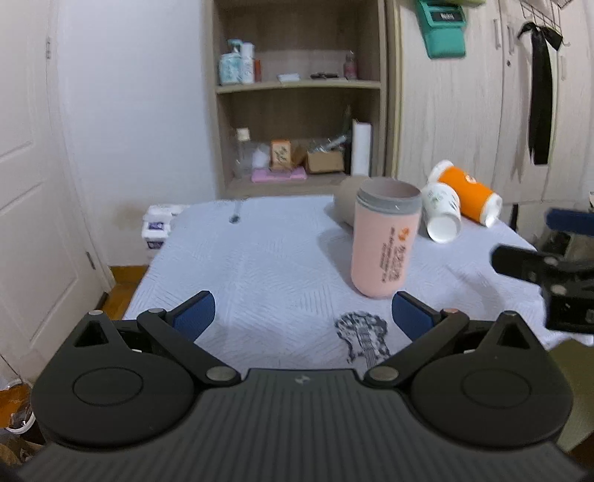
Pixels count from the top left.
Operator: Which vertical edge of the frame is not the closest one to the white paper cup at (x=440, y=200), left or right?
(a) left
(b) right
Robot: a
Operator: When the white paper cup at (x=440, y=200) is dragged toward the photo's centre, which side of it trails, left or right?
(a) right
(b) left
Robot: a
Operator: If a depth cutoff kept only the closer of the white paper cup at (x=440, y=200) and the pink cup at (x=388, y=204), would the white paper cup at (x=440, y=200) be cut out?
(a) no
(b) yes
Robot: b
